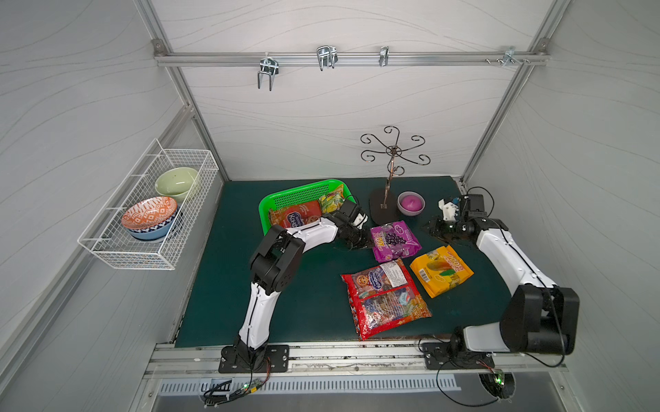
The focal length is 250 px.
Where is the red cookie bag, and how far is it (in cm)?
(286, 216), 102.1 cm
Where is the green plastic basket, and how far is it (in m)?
(311, 193), 1.108 m
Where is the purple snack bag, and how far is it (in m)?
(394, 241), 0.958 m
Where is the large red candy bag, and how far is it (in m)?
(383, 297), 0.827 m
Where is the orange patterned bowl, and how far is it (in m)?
(149, 212), 0.650 m
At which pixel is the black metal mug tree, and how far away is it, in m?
(384, 203), 1.099 m
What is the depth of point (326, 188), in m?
1.122
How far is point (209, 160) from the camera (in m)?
0.781
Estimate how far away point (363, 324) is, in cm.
78.4
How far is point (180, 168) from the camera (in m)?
0.742
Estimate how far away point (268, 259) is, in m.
0.564
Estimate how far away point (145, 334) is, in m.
0.732
